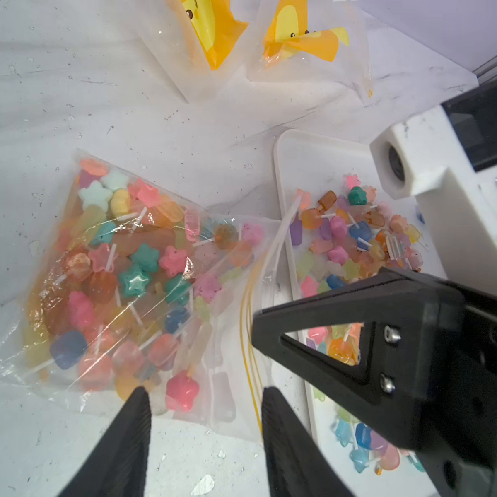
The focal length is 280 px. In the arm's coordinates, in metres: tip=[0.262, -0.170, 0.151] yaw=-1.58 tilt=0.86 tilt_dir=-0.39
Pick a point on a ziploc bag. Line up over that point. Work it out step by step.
Ziploc bag: at (135, 297)
Where the gripper would land: (146, 371)
Error right in the image ≈ -0.011 m
Error up in the image ≈ 0.047 m
Image right, in the arm's axes = (cos(yaw), sin(yaw)) = (cos(-1.58), sin(-1.58)) = (-0.009, -1.000)
Image up, in the arm's axes = (-sin(yaw), cos(yaw)) = (1.000, -0.009)
Move = error right × image right + error up × image up = -0.011 × (-0.009, -1.000) + 0.047 × (1.000, -0.009) = (0.047, 0.011) m
New position = tip + move = (0.262, -0.170) + (0.047, 0.011) = (0.309, -0.159) m
Length of the move = √(0.047² + 0.011²) = 0.048 m
Lined up to begin with (within 0.02 m)? 0.048 ≥ 0.02, so no
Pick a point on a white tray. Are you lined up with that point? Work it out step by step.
White tray: at (314, 161)
Where the gripper would land: (146, 371)
Error right in the image ≈ 0.185 m
Error up in the image ≈ 0.209 m
Image right, in the arm's axes = (cos(yaw), sin(yaw)) = (cos(-1.58), sin(-1.58)) = (-0.009, -1.000)
Image up, in the arm's axes = (-sin(yaw), cos(yaw)) = (1.000, -0.009)
Move = error right × image right + error up × image up = 0.185 × (-0.009, -1.000) + 0.209 × (1.000, -0.009) = (0.207, -0.187) m
New position = tip + move = (0.262, -0.170) + (0.207, -0.187) = (0.469, -0.357) m
Length of the move = √(0.207² + (-0.187)²) = 0.279 m
Lined up (within 0.02 m)? 0.279 ≥ 0.02, so no
